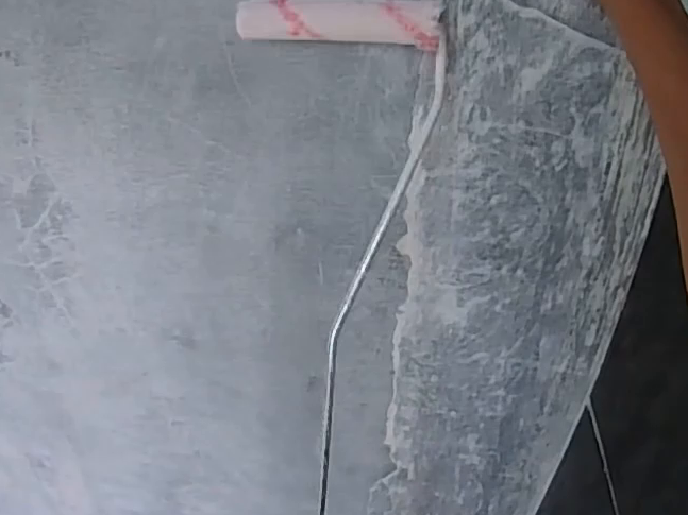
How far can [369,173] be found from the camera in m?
0.432

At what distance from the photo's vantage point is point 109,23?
37.9 cm

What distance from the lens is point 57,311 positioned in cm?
51.5

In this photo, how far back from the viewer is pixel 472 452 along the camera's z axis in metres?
0.590

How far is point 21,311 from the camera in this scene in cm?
52.0

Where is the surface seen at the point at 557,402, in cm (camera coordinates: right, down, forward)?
(19.1, 12.3, 54.7)

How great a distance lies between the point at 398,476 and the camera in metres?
0.616

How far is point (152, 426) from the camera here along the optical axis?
0.594 metres

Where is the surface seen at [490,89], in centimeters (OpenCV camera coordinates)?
(9.3, -10.7, 39.8)

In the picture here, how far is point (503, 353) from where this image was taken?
52.1cm

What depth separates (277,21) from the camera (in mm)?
353

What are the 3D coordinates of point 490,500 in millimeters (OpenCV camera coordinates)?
(157, 247, 634)
